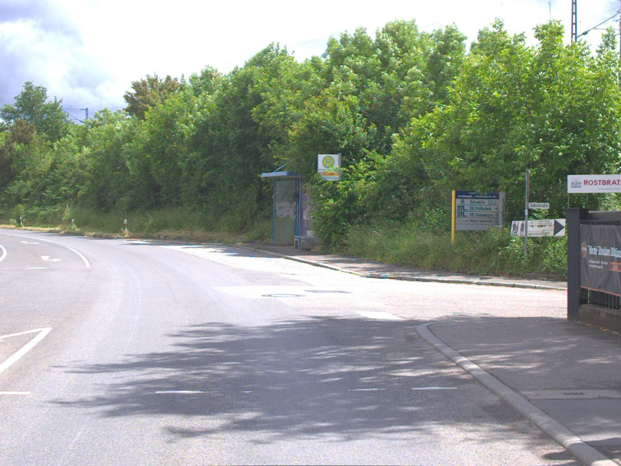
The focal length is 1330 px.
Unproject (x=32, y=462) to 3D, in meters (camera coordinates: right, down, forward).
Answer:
(-1.68, 1.37, 8.01)

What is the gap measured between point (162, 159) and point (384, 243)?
1545 inches

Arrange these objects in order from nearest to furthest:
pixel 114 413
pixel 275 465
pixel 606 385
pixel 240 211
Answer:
pixel 275 465 → pixel 114 413 → pixel 606 385 → pixel 240 211

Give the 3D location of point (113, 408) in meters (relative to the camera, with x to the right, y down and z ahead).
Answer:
(-1.51, 1.34, 10.19)

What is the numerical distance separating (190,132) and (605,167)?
135 feet

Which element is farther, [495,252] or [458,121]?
[458,121]

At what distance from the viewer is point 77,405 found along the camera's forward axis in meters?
10.3

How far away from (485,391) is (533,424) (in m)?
1.68

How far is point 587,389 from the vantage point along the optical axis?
10793 mm

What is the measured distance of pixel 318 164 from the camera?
4643 cm

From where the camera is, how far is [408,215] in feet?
140

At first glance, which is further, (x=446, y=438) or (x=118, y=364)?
(x=118, y=364)

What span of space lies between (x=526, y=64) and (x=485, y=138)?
247 centimetres

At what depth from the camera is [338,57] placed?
5266 centimetres

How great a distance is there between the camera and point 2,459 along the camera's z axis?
812cm

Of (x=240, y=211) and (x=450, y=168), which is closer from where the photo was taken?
(x=450, y=168)

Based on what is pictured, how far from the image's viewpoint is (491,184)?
3627 centimetres

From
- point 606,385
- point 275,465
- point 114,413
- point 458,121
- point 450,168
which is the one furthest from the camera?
point 450,168

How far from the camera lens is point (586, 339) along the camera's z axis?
48.2 feet

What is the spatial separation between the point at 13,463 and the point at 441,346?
725cm

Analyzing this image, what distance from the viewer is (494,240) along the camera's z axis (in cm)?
3509

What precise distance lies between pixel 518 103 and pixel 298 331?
20884mm

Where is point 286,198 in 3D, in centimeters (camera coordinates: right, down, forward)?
(-96, -136, 5233)
